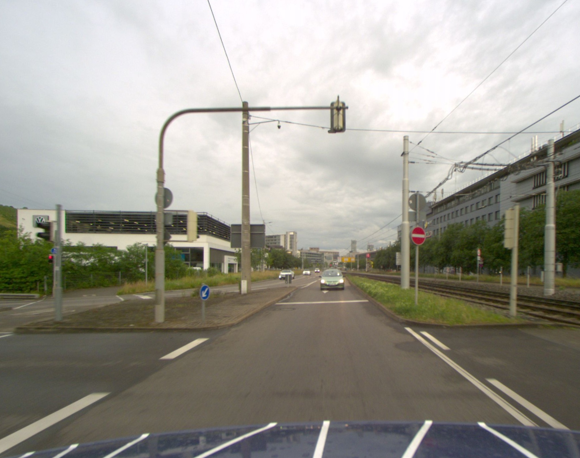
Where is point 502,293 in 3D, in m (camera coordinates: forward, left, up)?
(18.26, -14.31, -4.29)

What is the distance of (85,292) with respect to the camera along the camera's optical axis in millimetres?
26165

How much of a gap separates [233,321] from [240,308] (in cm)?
324

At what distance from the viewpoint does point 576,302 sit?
12658 mm

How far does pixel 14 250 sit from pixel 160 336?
2245 cm

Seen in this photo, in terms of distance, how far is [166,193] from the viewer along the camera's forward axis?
9.18 metres

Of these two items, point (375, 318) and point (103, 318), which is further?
point (103, 318)

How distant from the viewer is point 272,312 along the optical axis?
38.2ft

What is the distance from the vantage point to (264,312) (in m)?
11.7

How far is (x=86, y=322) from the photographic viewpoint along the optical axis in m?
9.73

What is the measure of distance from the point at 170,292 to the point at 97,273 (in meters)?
7.59

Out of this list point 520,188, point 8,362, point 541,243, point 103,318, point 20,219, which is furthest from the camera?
point 20,219

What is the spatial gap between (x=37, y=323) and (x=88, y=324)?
2661 millimetres

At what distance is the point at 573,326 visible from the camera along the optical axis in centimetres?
798

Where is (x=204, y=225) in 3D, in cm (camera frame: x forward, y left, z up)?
(7665, 1993, 31)

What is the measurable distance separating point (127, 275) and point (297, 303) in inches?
1085

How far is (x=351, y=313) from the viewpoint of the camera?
10343 mm

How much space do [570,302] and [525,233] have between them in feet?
96.2

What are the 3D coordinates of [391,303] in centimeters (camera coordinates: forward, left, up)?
(1031, -370, -271)

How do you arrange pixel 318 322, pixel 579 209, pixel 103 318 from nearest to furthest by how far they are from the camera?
1. pixel 318 322
2. pixel 103 318
3. pixel 579 209

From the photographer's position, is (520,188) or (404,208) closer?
(404,208)

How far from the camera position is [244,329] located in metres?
8.30

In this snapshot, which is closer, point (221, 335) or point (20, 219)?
point (221, 335)
